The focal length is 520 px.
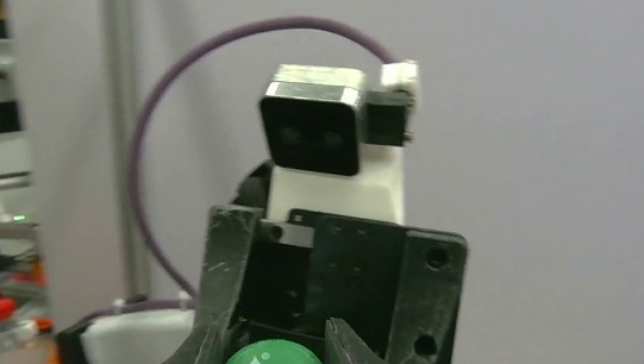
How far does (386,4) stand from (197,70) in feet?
0.827

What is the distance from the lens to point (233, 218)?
0.711 feet

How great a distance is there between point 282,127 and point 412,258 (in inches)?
2.98

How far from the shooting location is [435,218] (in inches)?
25.38

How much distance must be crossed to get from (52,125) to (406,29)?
61.0 cm

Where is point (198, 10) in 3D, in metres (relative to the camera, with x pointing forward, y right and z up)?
(0.651, -0.158, 0.217)

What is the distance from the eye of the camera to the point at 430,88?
608mm

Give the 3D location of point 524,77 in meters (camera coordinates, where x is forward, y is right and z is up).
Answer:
(0.583, 0.219, 0.113)

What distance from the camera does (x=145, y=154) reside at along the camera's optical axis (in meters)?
0.718

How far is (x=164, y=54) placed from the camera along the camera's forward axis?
677mm

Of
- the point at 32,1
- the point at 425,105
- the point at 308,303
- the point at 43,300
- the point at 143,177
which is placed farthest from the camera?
the point at 43,300

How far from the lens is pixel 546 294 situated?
2.080ft

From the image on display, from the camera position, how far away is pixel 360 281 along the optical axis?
21.4 cm

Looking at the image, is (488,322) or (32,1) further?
(32,1)

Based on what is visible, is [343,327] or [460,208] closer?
[343,327]

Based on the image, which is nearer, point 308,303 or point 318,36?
point 308,303

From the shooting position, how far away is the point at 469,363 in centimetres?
67.9

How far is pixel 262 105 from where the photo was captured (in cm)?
21.2

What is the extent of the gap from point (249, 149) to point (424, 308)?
0.514 m

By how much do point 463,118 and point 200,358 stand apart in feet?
1.813

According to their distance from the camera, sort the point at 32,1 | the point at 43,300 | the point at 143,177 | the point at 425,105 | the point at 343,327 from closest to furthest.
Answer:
the point at 343,327
the point at 425,105
the point at 143,177
the point at 32,1
the point at 43,300

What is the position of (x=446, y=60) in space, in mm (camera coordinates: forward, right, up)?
(596, 139, 136)
